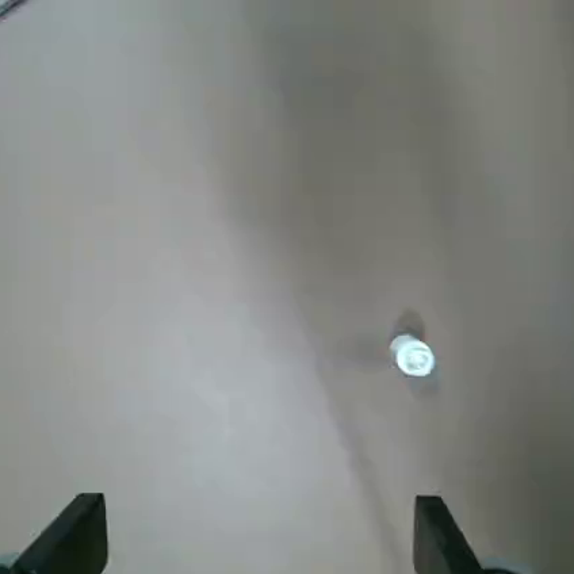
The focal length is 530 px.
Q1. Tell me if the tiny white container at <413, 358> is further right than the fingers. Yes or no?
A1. yes

